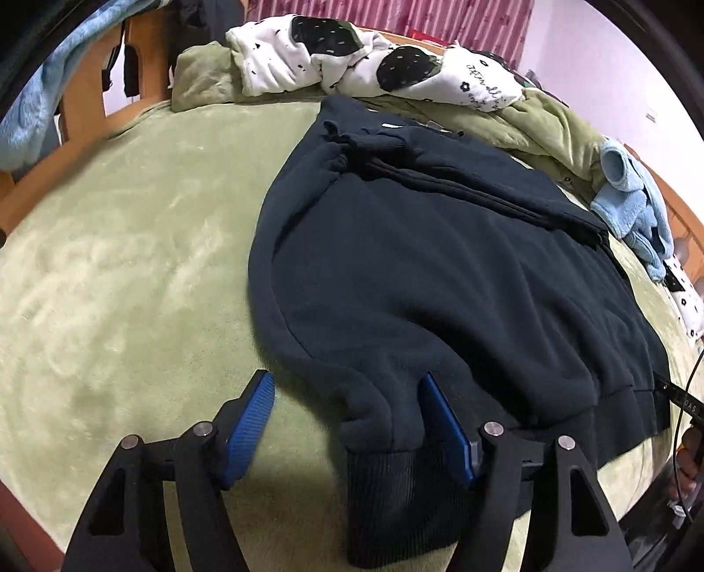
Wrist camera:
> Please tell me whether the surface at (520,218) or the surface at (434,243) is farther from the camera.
surface at (520,218)
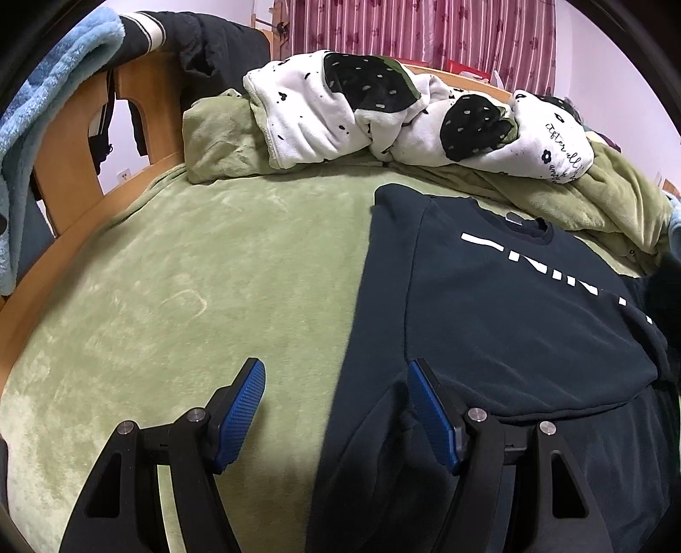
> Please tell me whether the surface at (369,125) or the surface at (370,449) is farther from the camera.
surface at (369,125)
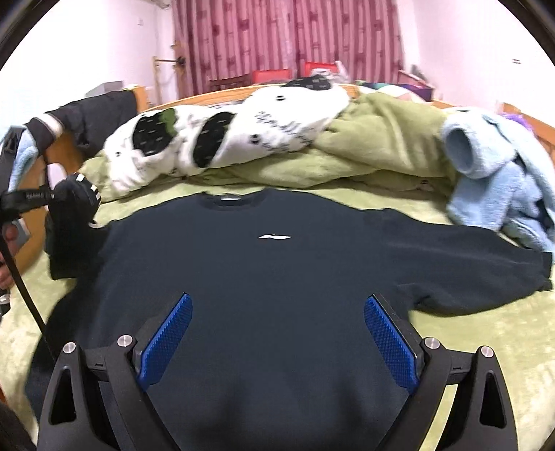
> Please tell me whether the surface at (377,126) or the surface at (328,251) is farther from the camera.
surface at (377,126)
